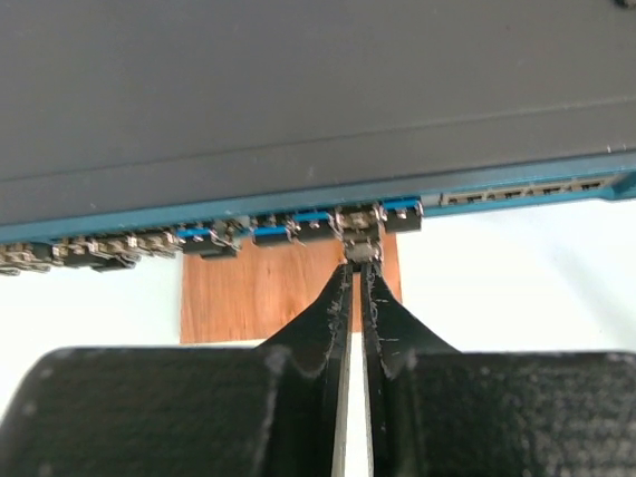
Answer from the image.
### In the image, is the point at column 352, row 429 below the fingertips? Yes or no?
Yes

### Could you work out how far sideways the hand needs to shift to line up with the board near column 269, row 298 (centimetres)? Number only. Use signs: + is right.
-8.7

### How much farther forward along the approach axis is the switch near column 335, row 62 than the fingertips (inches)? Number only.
2.0

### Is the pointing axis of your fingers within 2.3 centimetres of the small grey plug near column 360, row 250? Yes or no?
Yes

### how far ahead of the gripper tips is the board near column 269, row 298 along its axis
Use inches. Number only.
5.2

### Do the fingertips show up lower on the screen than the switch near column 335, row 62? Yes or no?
Yes

